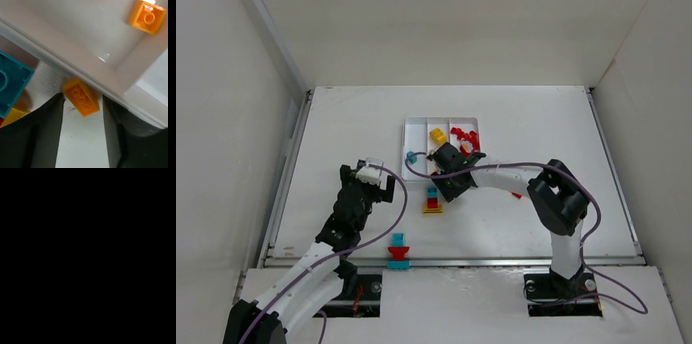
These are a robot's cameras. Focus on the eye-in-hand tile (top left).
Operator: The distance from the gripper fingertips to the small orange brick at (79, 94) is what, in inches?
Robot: 0.6 in
